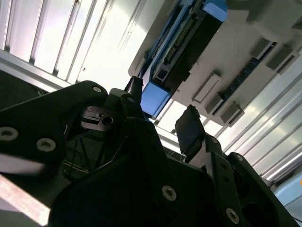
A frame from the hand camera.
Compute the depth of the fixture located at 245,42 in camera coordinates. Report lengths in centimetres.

around 28 cm

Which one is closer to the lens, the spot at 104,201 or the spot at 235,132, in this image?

the spot at 104,201

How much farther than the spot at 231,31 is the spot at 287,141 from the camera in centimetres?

around 11 cm

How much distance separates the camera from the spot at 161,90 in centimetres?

around 16 cm

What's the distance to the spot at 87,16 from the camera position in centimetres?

around 27 cm

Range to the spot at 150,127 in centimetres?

around 9 cm

